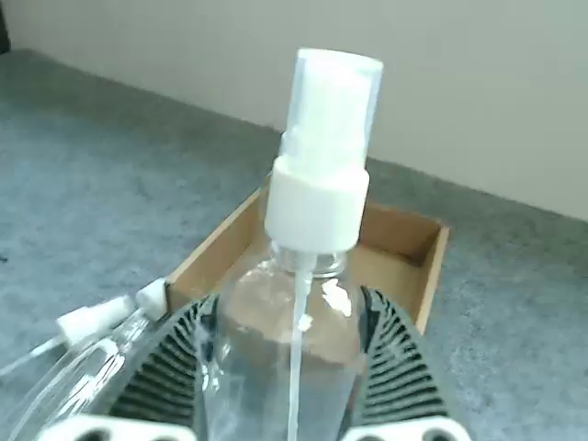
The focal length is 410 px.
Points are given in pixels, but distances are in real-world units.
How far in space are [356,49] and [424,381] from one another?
0.410 m

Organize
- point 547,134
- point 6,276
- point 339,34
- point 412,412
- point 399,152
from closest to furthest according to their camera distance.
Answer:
point 412,412 → point 6,276 → point 547,134 → point 339,34 → point 399,152

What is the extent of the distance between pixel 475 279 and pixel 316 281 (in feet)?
0.930

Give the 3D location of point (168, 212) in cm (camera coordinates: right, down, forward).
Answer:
(-12.2, -0.7, 37.1)

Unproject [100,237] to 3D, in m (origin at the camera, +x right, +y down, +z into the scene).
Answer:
(-0.165, 0.013, 0.337)

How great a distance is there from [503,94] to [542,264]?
0.165 metres

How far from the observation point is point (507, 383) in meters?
0.268

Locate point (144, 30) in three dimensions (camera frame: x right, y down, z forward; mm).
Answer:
(-204, -243, 532)

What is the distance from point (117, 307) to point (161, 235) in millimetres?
90

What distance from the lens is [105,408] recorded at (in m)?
0.074

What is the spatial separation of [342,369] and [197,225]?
0.279 meters

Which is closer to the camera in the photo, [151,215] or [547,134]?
[151,215]

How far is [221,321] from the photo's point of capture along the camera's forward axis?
4.14 inches

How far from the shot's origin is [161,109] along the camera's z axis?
532 mm

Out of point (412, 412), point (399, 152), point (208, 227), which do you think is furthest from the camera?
point (399, 152)

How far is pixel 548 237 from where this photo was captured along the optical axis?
15.67 inches

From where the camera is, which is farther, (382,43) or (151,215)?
(382,43)

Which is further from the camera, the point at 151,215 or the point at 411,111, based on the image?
the point at 411,111

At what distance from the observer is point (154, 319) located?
10.69 inches

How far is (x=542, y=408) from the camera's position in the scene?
256 millimetres

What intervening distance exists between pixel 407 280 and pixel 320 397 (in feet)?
0.781

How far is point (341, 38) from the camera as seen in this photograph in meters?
0.436

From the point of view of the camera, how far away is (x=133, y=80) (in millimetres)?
578
